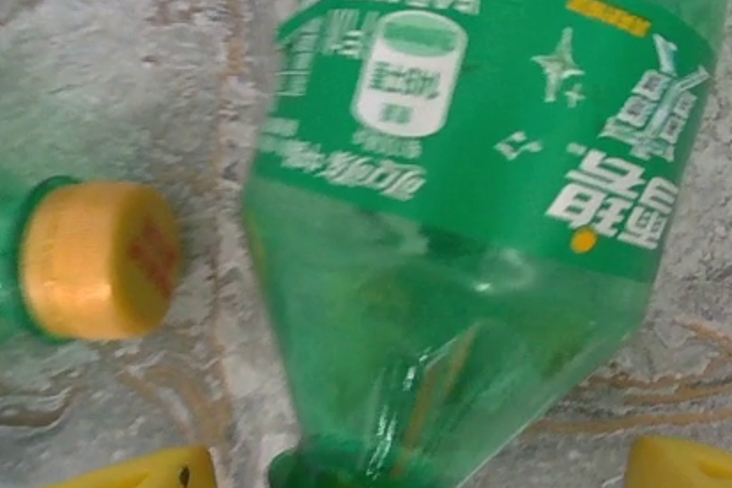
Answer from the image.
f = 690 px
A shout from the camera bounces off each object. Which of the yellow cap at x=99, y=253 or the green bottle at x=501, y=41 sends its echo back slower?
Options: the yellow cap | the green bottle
the yellow cap
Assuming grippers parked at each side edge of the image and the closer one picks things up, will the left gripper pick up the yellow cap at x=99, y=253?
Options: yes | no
yes
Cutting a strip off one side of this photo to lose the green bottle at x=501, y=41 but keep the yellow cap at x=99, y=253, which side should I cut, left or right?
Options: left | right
right
